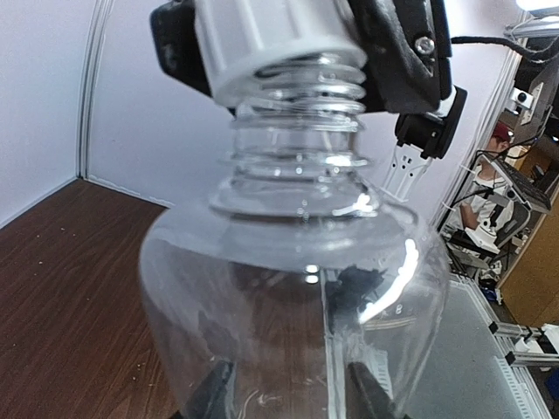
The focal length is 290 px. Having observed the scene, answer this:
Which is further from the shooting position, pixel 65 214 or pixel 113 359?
pixel 65 214

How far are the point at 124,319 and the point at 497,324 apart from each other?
86.1cm

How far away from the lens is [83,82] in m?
0.591

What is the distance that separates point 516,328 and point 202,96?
41.17 inches

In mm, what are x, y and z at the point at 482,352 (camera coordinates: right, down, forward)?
(465, 319, 544)

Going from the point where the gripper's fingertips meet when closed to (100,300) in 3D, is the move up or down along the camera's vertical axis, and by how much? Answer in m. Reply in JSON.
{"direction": "down", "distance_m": 0.081}

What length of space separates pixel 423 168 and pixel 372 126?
24.2 cm

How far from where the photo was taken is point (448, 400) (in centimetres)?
40.9

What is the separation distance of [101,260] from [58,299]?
12.5 cm

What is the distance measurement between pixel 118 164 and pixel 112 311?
0.483 m

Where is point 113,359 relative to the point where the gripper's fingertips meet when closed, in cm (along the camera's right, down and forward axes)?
(-24.1, 14.1, 23.2)

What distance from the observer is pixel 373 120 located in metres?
0.642

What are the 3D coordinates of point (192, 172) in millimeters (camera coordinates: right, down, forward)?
(-241, -117, 718)

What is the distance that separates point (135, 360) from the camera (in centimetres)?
33.8

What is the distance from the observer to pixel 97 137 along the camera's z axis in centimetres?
68.7

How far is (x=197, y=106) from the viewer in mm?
642

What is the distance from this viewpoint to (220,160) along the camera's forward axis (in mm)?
700

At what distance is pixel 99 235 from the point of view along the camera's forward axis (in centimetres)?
52.7

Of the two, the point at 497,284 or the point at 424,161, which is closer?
the point at 424,161

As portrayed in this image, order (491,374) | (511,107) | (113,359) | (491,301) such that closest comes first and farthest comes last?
(113,359)
(491,374)
(511,107)
(491,301)

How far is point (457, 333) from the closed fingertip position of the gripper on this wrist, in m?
0.680

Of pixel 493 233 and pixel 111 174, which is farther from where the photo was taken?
pixel 493 233

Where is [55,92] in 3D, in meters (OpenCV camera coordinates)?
(-0.555, -0.302, 0.507)

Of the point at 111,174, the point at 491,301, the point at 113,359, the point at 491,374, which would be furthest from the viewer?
the point at 491,301

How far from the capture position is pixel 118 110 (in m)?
0.652

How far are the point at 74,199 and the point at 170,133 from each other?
0.296 metres

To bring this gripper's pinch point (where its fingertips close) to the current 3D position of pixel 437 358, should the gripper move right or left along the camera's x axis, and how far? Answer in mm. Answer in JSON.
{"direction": "right", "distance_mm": 305}
